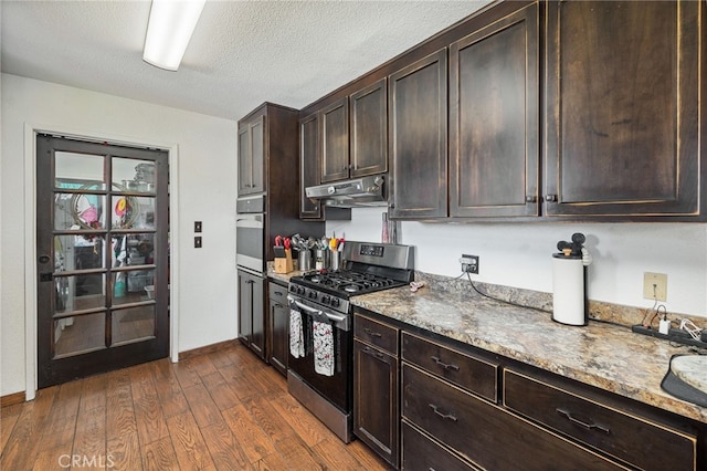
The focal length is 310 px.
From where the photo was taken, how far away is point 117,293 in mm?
2857

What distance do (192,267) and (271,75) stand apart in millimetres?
2022

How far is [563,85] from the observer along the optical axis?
1294 millimetres

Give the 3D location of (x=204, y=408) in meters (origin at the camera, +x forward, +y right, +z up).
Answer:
(2.31, -1.12, -1.30)

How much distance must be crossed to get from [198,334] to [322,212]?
6.06ft

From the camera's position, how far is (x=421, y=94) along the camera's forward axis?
1883 millimetres

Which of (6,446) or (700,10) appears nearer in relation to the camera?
(700,10)

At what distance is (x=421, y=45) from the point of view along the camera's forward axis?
189 cm

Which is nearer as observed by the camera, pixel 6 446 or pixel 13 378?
pixel 6 446

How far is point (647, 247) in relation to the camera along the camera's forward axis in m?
1.37

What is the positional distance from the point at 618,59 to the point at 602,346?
43.0 inches

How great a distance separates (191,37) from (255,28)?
1.35 ft

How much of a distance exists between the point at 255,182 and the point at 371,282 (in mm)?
1649

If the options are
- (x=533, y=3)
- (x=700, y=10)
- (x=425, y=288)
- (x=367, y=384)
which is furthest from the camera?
(x=425, y=288)

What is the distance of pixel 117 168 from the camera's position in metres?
2.83

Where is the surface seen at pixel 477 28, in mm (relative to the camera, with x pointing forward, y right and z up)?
(1598, 648, 1079)

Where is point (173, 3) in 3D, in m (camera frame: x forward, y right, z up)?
(1.51, -0.88, 1.14)

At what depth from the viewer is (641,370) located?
3.23 feet

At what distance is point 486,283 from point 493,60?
4.11 ft

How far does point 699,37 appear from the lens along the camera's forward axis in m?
1.00

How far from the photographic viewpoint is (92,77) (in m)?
2.39

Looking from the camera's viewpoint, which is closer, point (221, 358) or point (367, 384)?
point (367, 384)

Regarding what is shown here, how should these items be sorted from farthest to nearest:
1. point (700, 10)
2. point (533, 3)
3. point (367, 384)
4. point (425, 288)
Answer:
1. point (425, 288)
2. point (367, 384)
3. point (533, 3)
4. point (700, 10)
